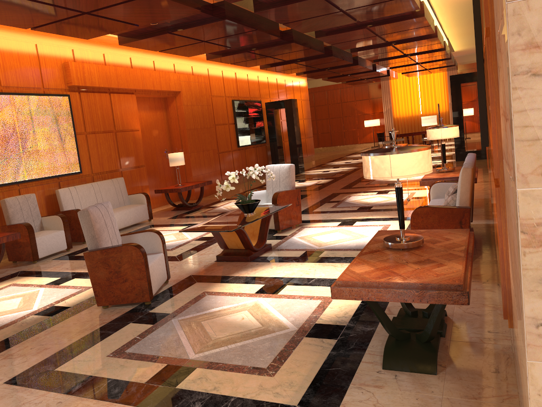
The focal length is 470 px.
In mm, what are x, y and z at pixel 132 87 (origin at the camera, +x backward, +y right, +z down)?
(-9989, -2948, -2064)

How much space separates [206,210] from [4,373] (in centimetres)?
672

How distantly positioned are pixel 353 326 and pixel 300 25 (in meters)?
6.18

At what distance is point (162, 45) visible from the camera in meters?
8.61

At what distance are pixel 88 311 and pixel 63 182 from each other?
4.57m

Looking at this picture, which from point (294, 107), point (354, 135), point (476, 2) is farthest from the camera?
point (354, 135)

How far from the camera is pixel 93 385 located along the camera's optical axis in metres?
3.02

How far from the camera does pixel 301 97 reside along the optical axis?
1979 centimetres

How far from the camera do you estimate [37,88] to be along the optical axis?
8.04 m

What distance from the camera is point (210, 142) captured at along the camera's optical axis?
12.7 meters

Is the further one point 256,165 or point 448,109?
point 448,109

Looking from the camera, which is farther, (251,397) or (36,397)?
(36,397)

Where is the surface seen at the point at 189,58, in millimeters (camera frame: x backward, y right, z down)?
(-12342, -2138, -3330)

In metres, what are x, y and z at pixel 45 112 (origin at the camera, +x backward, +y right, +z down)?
(-8.07, -3.88, -1.25)

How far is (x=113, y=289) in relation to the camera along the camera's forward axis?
4393 millimetres

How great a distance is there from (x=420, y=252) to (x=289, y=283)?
184cm

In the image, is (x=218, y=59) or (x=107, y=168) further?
(x=218, y=59)

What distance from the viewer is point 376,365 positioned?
2863 mm

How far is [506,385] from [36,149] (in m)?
7.64

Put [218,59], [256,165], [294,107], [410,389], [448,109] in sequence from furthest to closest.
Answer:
[448,109] > [294,107] > [218,59] > [256,165] > [410,389]

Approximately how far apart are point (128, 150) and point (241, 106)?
5.41m

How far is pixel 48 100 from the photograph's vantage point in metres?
8.15

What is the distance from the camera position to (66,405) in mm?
2817
